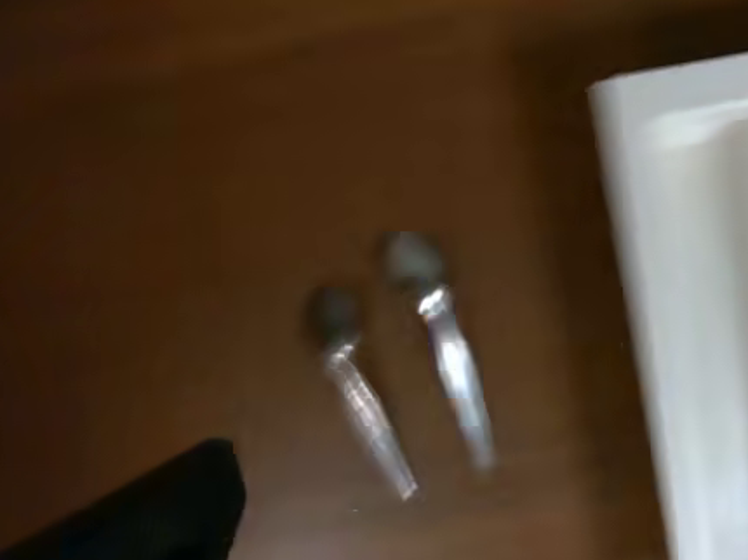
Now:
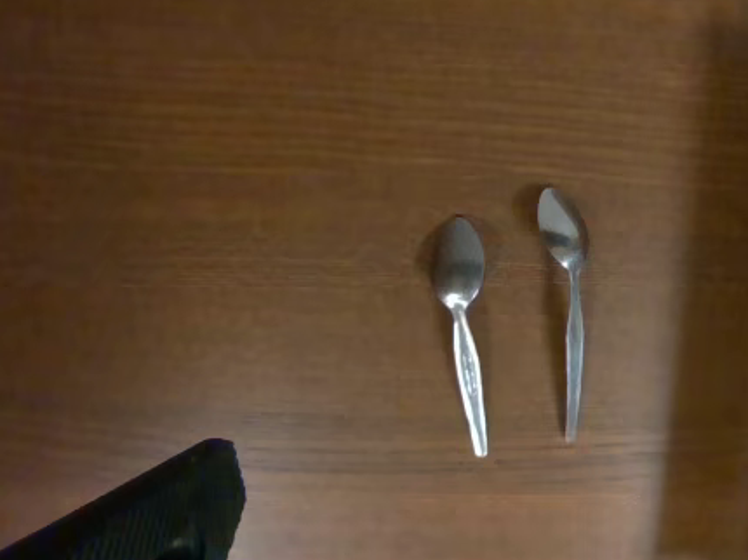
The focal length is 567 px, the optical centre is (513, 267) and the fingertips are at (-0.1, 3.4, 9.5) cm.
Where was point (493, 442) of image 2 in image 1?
[418, 476]
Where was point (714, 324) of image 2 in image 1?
[596, 321]
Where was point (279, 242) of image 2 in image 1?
[179, 336]
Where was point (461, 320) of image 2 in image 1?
[352, 370]
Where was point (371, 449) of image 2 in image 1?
[306, 508]
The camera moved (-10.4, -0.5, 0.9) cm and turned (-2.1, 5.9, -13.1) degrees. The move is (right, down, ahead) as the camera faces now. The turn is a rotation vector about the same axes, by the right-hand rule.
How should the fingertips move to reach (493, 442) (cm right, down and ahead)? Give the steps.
Same point in image 1: (418, 476)
Lens distortion: small
With the camera's turn undone = (418, 476) rotated by (2.1, -5.9, 13.1) degrees = (315, 424)
Disparity in x = 315 − 493 = -178 px
Pixels from centre = 315 − 513 = -198 px
Depth = (focal length × move right − pixels from centre × move ahead) ÷ disparity = (567 × (-10.4) − (-198) × 0.9) ÷ (-178) = (-5896.8 − (-178.2)) ÷ (-178) = -5718.6 ÷ (-178) = 32.1 cm
Right of the camera = (x − centre x) × depth ÷ focal length = (493 − 513) × 32.1 ÷ 567 = -1.1 cm
Down from the camera = (y − centre y) × depth ÷ focal length = (442 − 267) × 32.1 ÷ 567 = 9.9 cm
From the fingertips = (right, down, depth) − fingertips = (-1.1, 9.9, 32.1) − (-0.1, 3.4, 9.5) = (-1.0, 6.5, 22.6) cm
If I closed now, would that point be between the fingertips? no
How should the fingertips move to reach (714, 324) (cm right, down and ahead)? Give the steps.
Same point in image 1: (596, 321)
Lens distortion: small
With the camera's turn undone = (596, 321) rotated by (2.1, -5.9, 13.1) degrees = (526, 310)
Disparity in x = 526 − 714 = -188 px
Pixels from centre = 526 − 513 = 13 px
Depth = (focal length × move right − pixels from centre × move ahead) ÷ disparity = (567 × (-10.4) − 13 × 0.9) ÷ (-188) = (-5896.8 − 11.7) ÷ (-188) = -5908.5 ÷ (-188) = 31.4 cm
Right of the camera = (x − centre x) × depth ÷ focal length = (714 − 513) × 31.4 ÷ 567 = 11.1 cm
Down from the camera = (y − centre y) × depth ÷ focal length = (324 − 267) × 31.4 ÷ 567 = 3.2 cm
From the fingertips = (right, down, depth) − fingertips = (11.1, 3.2, 31.4) − (-0.1, 3.4, 9.5) = (11.2, -0.2, 21.9) cm
If I closed now, would that point be between the fingertips? no
